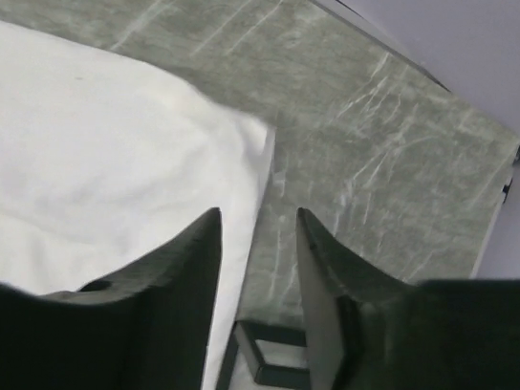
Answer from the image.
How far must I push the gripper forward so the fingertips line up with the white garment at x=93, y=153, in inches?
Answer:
3.7 inches
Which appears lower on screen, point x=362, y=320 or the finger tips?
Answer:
Point x=362, y=320
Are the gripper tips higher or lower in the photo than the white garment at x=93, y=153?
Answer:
Lower
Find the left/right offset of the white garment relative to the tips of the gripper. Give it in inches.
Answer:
Left: 4.7 inches
